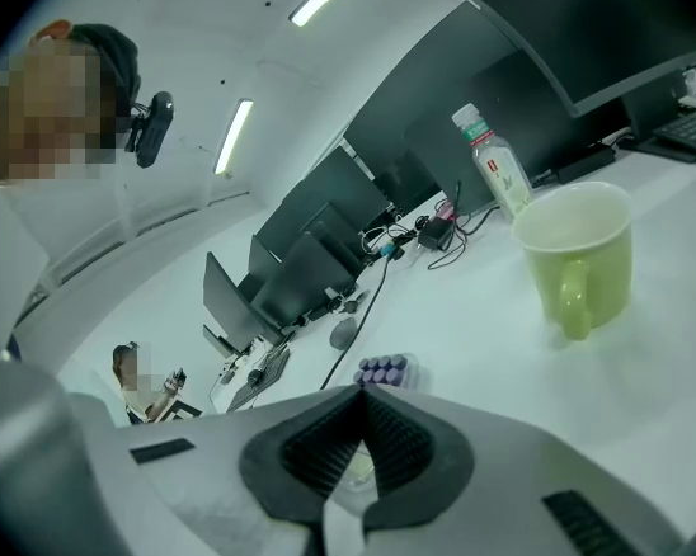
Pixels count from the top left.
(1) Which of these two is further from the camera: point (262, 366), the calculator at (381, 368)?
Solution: point (262, 366)
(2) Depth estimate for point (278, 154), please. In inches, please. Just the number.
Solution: 124
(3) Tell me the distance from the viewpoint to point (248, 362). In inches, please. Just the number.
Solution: 44
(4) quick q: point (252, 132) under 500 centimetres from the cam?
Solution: Yes
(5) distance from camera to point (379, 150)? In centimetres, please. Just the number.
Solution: 60
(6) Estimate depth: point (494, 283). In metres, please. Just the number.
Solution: 0.21
